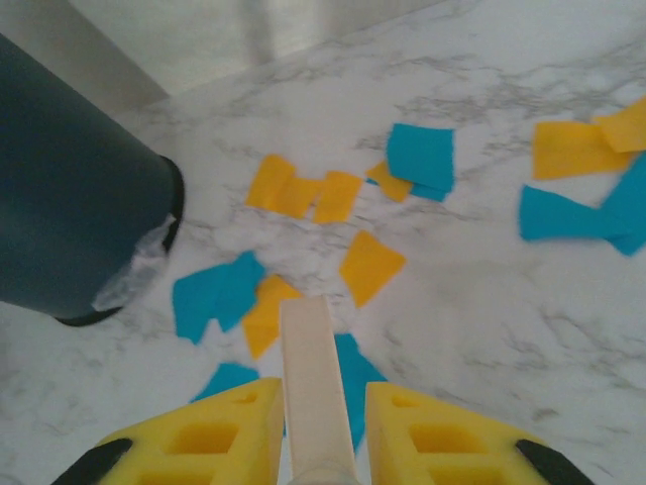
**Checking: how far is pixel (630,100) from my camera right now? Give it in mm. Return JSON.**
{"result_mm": 279}

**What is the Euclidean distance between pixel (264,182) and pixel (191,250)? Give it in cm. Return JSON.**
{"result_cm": 11}

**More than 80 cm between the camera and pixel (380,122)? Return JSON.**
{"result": false}

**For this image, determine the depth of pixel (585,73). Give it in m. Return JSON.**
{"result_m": 0.30}

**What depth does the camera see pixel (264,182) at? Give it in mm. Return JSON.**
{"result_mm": 409}

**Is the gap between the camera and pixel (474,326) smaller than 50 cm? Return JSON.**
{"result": true}

